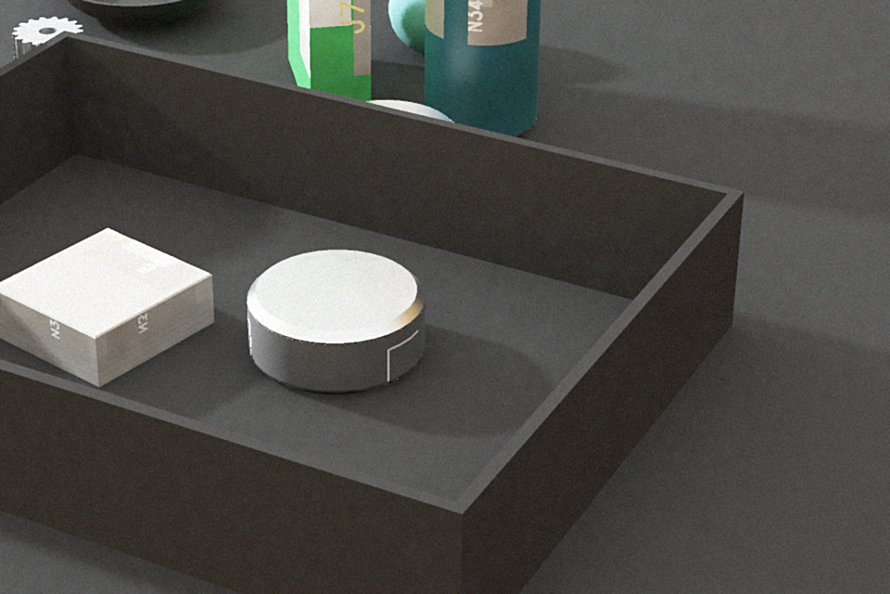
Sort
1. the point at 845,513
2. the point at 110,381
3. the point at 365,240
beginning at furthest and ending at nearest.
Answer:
the point at 365,240
the point at 110,381
the point at 845,513

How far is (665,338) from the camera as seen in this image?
1.01m

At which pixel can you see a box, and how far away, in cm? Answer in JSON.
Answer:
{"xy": [104, 306], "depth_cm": 105.3}

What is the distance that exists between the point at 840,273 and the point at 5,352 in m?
0.43

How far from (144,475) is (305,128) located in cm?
30.9

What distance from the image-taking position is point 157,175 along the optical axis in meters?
1.23

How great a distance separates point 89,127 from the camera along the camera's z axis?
4.072 ft

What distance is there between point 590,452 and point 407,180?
9.81 inches

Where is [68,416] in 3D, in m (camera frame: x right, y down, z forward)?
(-0.156, 0.049, 0.916)

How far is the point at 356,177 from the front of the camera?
116.8cm

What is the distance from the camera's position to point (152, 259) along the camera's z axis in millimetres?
1093

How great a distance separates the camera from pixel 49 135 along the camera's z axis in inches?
48.28

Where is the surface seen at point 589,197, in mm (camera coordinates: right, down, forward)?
(72, -50, 1105)

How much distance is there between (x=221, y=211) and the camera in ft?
3.93

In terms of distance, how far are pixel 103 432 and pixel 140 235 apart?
0.911 feet

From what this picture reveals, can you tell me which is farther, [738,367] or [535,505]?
[738,367]

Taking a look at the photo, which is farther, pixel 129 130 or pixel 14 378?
pixel 129 130

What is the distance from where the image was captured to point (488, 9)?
4.039 ft
